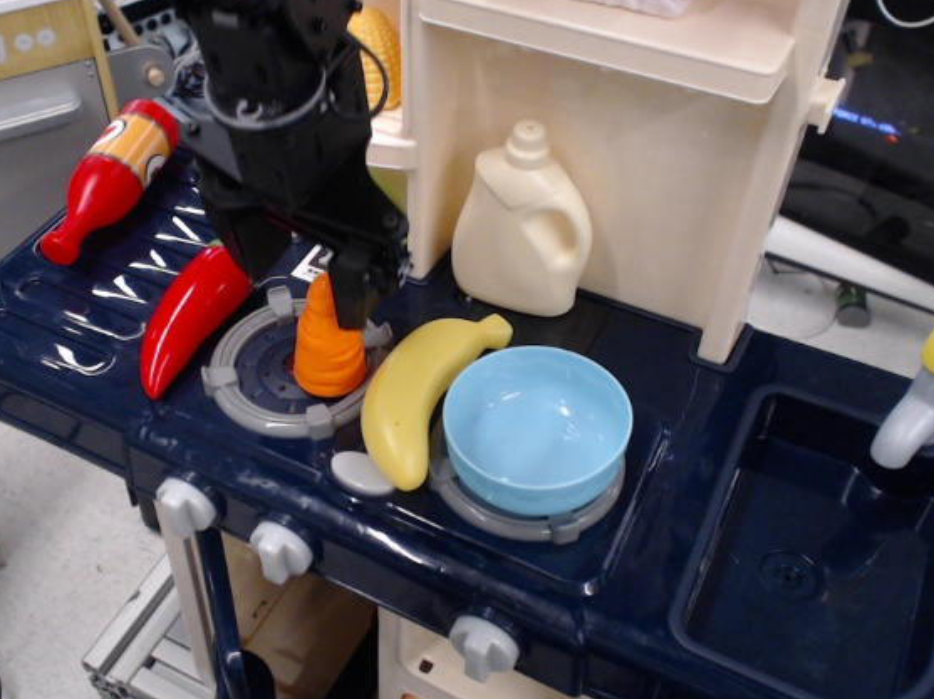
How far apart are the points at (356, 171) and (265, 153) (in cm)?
3.8
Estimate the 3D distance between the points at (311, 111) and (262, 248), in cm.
10.3
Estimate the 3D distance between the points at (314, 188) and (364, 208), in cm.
2.0
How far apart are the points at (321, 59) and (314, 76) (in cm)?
1.4
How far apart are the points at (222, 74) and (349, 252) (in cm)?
7.8
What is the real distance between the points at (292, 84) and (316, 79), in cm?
1.2
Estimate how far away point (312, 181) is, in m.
0.359
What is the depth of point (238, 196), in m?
0.391
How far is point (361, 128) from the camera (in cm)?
37.1
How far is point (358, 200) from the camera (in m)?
0.361
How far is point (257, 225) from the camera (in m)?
0.410
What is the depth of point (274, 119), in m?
0.322
